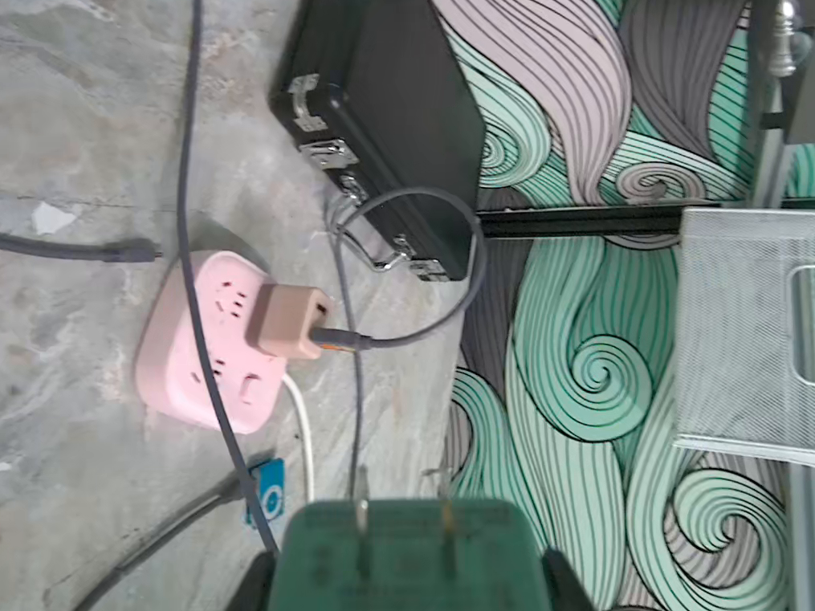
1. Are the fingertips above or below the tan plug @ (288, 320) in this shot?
Below
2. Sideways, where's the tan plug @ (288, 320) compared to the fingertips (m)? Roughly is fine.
Left 0.08m
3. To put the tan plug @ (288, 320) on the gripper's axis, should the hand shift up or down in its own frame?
Down
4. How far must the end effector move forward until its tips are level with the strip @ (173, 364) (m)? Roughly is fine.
0.18m
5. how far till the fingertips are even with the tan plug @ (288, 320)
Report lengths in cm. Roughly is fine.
23cm
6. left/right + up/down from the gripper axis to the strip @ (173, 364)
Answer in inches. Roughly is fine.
Left 5in, then down 4in
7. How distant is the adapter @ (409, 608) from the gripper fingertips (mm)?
24mm
